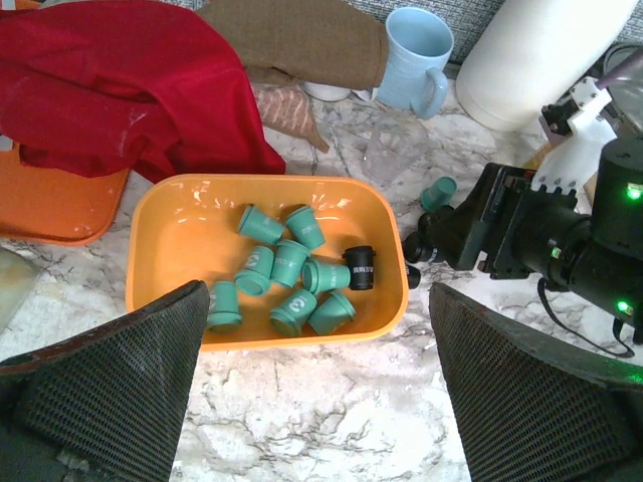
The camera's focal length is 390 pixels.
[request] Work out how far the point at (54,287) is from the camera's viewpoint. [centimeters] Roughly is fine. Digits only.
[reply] 36
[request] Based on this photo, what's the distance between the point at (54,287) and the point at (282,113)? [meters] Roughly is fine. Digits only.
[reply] 0.31
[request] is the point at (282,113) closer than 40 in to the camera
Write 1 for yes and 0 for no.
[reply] 1
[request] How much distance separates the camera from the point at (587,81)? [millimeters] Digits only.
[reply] 299
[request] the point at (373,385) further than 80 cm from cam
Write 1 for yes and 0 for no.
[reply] 0
